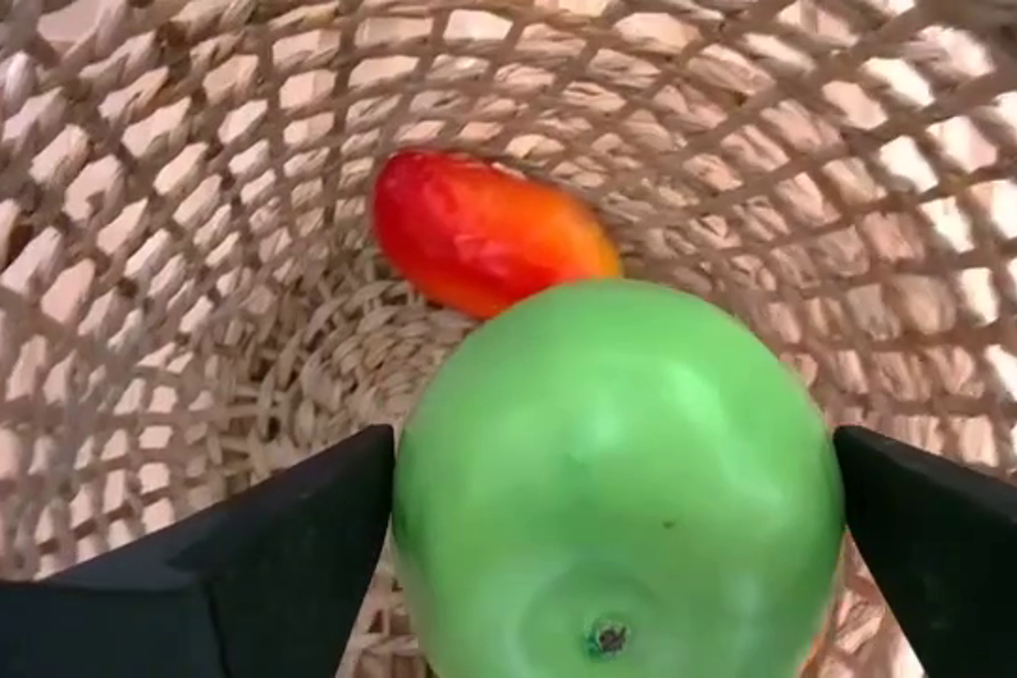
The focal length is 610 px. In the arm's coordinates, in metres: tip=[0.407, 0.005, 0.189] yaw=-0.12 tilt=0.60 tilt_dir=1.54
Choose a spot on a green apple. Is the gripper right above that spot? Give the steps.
Green apple: at (616, 479)
Spot straight below the gripper: (621, 445)
Offset right in the image ≈ -0.001 m
Offset up in the image ≈ -0.006 m
Image right, in the arm's axes = (cos(yaw), sin(yaw)) = (cos(-0.12), sin(-0.12)) = (0.993, -0.120)
Image up, in the arm's axes = (-sin(yaw), cos(yaw)) = (0.120, 0.993)
Move = offset right × image right + offset up × image up = -0.001 × (0.993, -0.120) + (-0.006) × (0.120, 0.993) = (-0.002, -0.006) m
Goal = tip + move = (0.407, 0.005) + (-0.002, -0.006) = (0.405, -0.001) m
Distance to move = √((-0.002)² + (-0.006)²) = 0.006 m
Lined up (within 0.02 m)? 0.006 < 0.02, so yes
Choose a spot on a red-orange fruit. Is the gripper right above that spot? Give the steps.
Red-orange fruit: at (484, 234)
Spot straight below the gripper: (621, 445)
Offset right in the image ≈ -0.048 m
Offset up in the image ≈ 0.091 m
Image right, in the arm's axes = (cos(yaw), sin(yaw)) = (cos(-0.12), sin(-0.12)) = (0.993, -0.120)
Image up, in the arm's axes = (-sin(yaw), cos(yaw)) = (0.120, 0.993)
Move = offset right × image right + offset up × image up = -0.048 × (0.993, -0.120) + 0.091 × (0.120, 0.993) = (-0.037, 0.096) m
Goal = tip + move = (0.407, 0.005) + (-0.037, 0.096) = (0.370, 0.101) m
Distance to move = √((-0.037)² + 0.096²) = 0.103 m
Lined up (within 0.02 m)? 0.103 ≥ 0.02, so no
